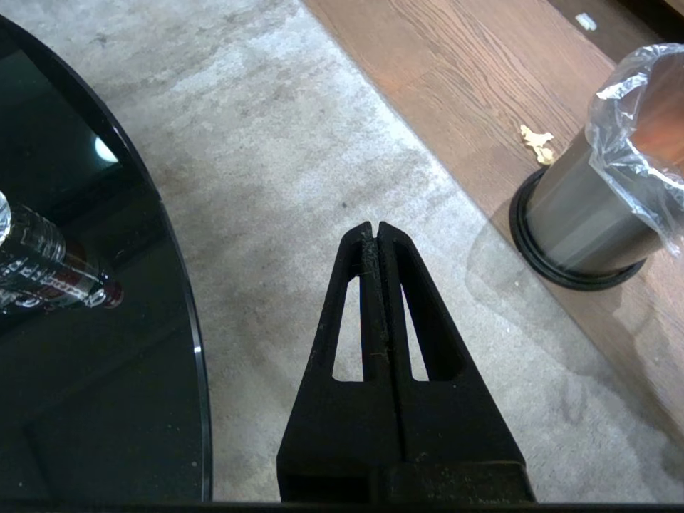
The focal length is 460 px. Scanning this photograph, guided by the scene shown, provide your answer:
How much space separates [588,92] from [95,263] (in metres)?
0.934

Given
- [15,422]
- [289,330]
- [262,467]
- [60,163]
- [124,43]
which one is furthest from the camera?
[124,43]

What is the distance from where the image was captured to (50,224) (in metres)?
0.324

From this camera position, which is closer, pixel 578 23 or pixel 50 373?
pixel 50 373

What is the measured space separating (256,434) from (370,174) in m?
0.475

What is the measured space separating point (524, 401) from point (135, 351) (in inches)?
23.56

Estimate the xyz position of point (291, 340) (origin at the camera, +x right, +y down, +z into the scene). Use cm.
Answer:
(-8.1, 13.5, 73.5)

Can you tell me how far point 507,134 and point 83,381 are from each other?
81.3cm

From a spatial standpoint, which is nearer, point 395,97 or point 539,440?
point 539,440

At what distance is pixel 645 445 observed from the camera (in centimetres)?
67.9

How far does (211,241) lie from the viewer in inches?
31.22

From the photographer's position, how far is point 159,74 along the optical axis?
91.8 cm

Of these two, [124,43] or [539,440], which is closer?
[539,440]

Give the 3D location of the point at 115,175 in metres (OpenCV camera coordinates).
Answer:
(-0.163, -0.058, 0.333)

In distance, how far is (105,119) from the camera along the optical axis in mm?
349

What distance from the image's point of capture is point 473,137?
0.871 meters

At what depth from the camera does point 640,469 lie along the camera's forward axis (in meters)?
0.667

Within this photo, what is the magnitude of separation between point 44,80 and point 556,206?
2.110 feet

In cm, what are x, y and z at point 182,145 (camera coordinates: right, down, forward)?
(-29.7, -20.5, 86.1)

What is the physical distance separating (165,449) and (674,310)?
0.803 meters

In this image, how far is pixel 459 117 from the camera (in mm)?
887

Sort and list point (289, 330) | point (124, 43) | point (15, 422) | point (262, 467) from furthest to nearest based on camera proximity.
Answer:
point (124, 43)
point (289, 330)
point (262, 467)
point (15, 422)

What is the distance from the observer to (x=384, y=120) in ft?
2.883
